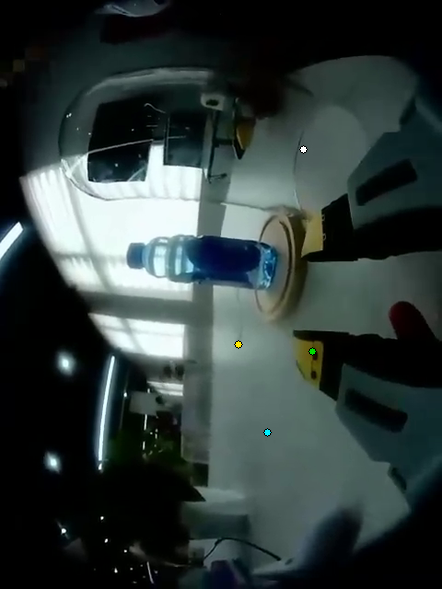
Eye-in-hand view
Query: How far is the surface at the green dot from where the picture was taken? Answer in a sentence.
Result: The camera's distance to the surface at the green dot comes out to 87 millimetres.
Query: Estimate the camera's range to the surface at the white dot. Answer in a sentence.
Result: In this image, the depth of the surface at the white dot is roughly 208 millimetres.
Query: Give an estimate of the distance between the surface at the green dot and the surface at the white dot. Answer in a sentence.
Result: From the surface at the green dot to the surface at the white dot it is 276 millimetres.
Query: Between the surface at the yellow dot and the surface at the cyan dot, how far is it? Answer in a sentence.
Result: The real-world distance between the surface at the cyan dot and the surface at the yellow dot is approximately 333 millimetres.
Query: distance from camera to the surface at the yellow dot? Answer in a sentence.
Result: The surface at the yellow dot lies at roughly 584 millimetres from the camera.
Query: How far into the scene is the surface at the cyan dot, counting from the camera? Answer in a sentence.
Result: The distance between the lens and the surface at the cyan dot is 260 millimetres.
